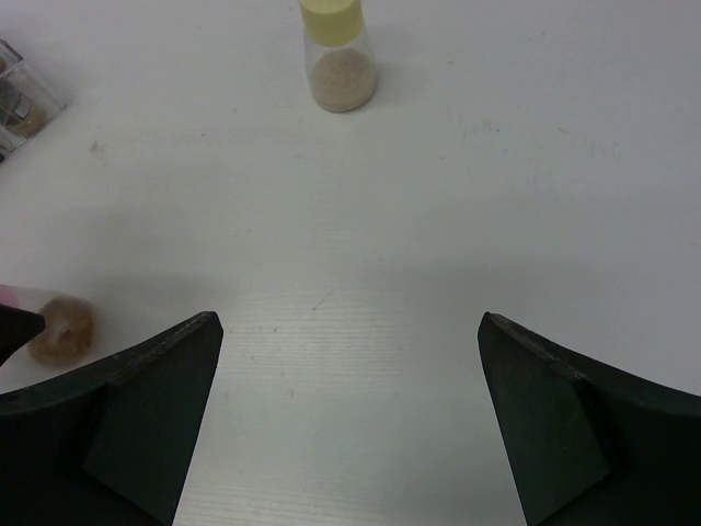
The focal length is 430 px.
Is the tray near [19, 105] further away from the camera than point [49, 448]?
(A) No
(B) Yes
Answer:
B
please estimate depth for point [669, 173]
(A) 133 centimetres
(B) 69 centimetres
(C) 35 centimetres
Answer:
C
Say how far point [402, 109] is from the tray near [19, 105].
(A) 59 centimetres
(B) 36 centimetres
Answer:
B
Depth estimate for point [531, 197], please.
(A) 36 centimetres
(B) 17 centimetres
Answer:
A
